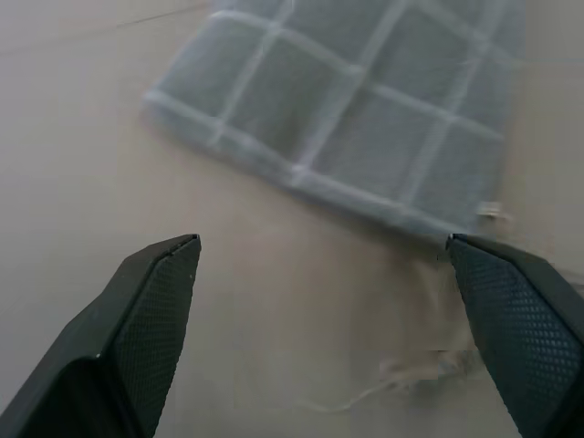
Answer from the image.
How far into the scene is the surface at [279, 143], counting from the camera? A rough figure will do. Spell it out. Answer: fourteen centimetres
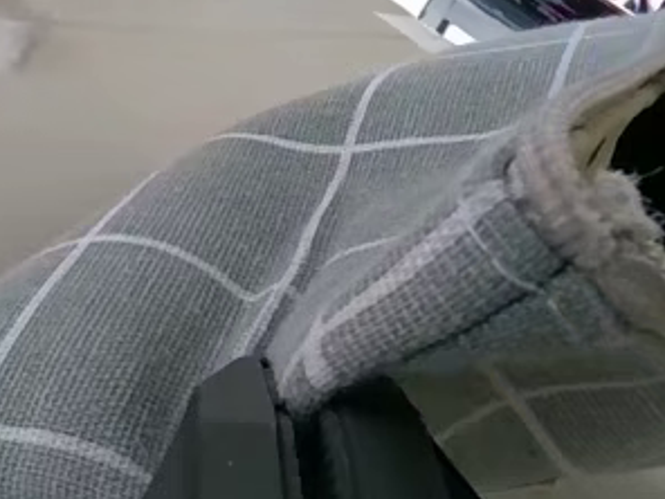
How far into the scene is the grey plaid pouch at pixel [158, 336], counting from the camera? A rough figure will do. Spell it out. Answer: twelve centimetres
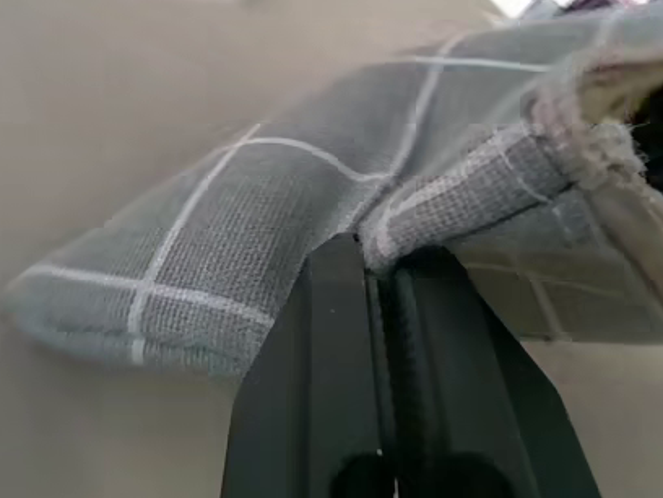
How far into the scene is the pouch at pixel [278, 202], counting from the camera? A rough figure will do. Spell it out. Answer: eleven centimetres
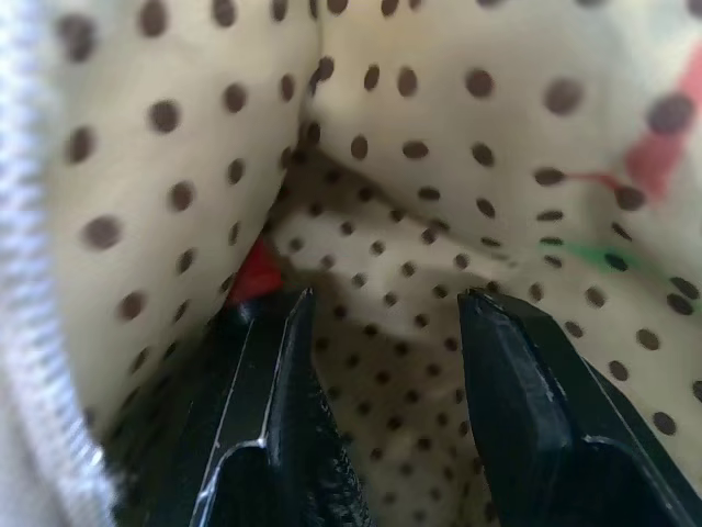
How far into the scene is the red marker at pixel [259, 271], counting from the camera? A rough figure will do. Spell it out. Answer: eight centimetres
